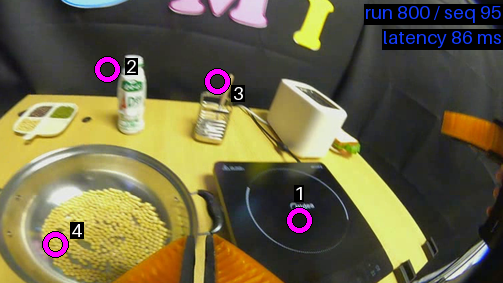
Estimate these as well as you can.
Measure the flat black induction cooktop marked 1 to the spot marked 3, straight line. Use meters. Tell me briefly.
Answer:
Estimated: 0.612 metres.
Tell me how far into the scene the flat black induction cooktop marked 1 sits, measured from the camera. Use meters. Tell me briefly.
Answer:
Roughly 0.310 metres from the viewpoint.
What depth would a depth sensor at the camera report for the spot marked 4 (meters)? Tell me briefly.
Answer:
That's 0.157 metres.
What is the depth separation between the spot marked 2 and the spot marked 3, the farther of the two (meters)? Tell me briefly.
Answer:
The spot marked 3 is farther by 0.203 metres.
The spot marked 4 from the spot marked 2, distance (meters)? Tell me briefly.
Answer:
About 0.616 metres apart.
